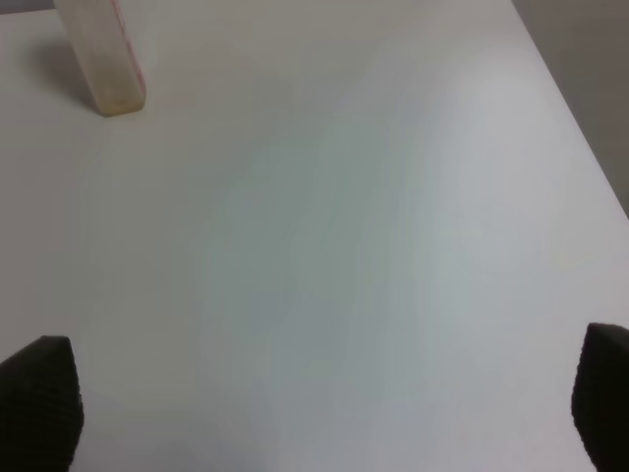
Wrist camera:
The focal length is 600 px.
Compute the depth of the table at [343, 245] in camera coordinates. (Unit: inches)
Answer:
16.5 in.
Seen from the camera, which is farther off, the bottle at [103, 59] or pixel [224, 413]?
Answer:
The bottle at [103, 59].
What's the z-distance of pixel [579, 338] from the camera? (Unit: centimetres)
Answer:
37.9 cm.
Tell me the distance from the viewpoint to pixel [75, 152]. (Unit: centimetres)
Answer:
46.9 cm.
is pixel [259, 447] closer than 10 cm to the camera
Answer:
No.
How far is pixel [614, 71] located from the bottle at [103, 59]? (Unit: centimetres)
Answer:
57.2 cm.
